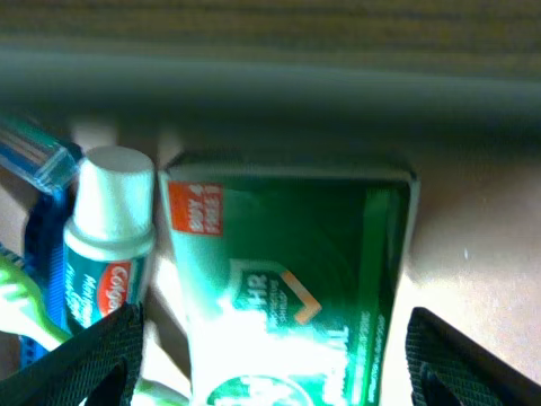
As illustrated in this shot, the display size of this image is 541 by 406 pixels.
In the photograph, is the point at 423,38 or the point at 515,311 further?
the point at 515,311

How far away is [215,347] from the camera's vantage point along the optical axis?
3.48 inches

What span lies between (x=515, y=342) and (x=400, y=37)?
0.10m

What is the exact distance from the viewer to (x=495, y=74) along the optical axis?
3.49 inches

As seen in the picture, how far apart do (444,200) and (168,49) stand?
0.08 m

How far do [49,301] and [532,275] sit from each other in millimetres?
135

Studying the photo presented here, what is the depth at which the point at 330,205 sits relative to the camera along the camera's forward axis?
0.07 m

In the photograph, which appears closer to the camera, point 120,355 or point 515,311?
point 120,355

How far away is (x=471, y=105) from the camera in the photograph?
0.09 m

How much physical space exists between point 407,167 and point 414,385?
5.5 cm

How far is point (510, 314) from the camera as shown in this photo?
111 millimetres

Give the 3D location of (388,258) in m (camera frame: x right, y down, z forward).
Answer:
(0.025, 0.012, 0.077)

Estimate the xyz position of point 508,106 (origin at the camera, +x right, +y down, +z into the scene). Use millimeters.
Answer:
(60, -24, 90)

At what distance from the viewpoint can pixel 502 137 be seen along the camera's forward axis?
0.09 m

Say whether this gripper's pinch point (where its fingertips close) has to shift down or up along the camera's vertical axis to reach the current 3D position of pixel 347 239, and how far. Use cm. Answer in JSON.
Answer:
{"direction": "up", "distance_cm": 2.7}

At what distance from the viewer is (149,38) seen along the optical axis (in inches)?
3.59

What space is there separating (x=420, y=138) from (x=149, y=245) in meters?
0.07

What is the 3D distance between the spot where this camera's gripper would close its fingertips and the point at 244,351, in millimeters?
11

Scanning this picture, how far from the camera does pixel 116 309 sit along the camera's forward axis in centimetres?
8.9

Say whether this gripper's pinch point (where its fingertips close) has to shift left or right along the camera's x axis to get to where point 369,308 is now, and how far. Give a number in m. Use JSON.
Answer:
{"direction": "right", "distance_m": 0.021}

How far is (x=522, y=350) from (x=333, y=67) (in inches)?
4.22

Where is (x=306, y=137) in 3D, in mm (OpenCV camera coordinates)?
(9, -17, 96)

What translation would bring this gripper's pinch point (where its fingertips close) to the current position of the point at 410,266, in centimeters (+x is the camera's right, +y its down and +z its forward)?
(4.1, -1.6, 1.3)

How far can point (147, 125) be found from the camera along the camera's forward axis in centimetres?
9.8
